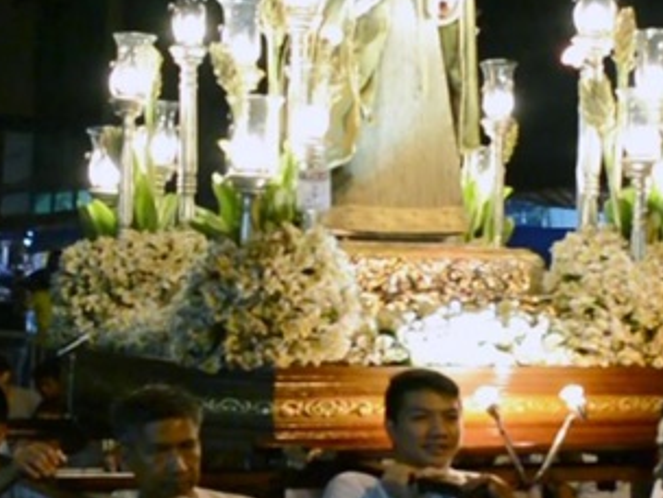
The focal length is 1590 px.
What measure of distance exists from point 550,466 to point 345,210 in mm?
2403

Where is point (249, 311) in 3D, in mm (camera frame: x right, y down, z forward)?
(-305, 231, 5911)

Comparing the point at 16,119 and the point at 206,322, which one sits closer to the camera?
the point at 206,322

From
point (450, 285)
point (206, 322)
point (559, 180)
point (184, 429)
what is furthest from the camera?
point (559, 180)

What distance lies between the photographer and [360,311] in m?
6.22

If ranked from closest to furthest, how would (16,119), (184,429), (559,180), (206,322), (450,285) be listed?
(184,429), (206,322), (450,285), (559,180), (16,119)

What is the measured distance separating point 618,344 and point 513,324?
45 centimetres

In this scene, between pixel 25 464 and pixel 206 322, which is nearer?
pixel 25 464

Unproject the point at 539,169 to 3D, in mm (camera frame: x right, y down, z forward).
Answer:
(2636, -1012, 20291)

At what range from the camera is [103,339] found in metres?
7.54

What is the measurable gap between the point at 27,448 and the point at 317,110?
2.79 metres

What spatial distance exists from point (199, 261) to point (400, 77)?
6.68ft

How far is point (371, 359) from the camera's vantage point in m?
6.25

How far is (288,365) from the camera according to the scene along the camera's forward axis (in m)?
5.86

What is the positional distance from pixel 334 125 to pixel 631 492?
2.29 meters

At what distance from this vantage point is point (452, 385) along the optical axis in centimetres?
458

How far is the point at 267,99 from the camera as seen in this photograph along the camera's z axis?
649 cm

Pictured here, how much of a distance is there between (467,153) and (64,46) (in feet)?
77.1

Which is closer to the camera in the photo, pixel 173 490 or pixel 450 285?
pixel 173 490

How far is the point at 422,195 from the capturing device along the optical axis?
7937 mm

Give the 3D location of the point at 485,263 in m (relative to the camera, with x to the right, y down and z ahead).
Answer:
(0.71, 0.07, 7.45)

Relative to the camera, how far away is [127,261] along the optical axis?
7738mm

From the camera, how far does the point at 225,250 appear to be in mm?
6179
